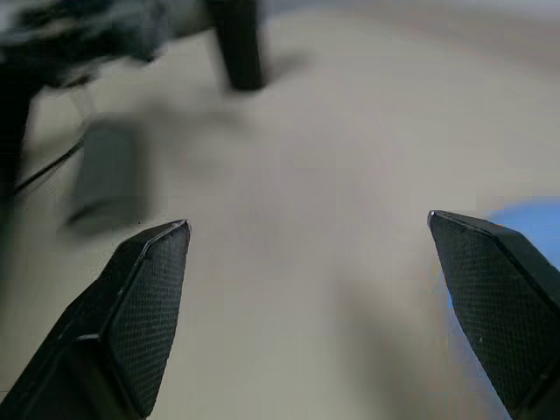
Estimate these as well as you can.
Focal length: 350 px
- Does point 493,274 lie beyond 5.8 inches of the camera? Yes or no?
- no
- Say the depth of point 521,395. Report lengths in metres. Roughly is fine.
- 0.06 metres
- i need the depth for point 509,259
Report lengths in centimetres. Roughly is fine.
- 7 centimetres
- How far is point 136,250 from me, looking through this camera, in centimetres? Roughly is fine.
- 7 centimetres
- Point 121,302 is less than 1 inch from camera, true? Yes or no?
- no
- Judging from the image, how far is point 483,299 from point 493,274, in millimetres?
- 7 millimetres
